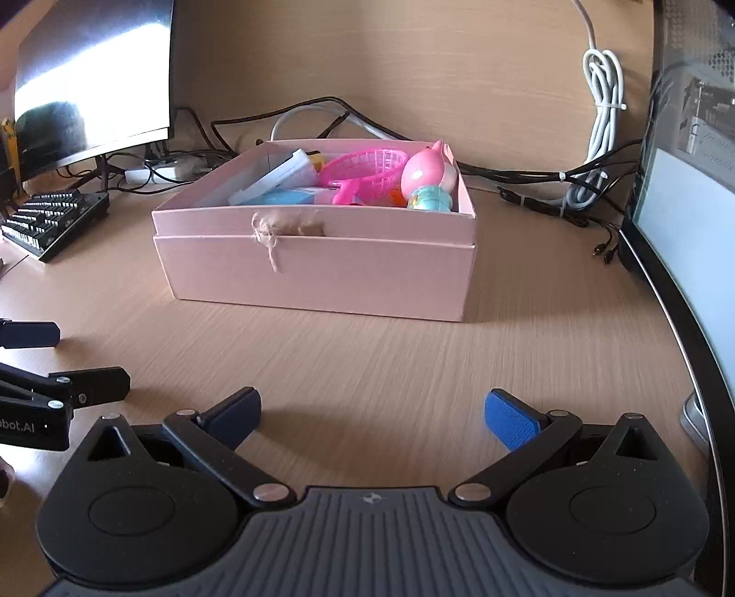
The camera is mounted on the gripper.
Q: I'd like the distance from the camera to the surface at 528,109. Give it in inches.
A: 12.2 inches.
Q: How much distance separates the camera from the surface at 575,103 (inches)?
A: 11.1 inches.
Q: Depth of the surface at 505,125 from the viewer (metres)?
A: 0.332 metres.
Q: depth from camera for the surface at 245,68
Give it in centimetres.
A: 38.4 centimetres.
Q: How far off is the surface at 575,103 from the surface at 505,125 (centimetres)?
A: 9.3 centimetres.
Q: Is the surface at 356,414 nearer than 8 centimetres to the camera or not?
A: No.
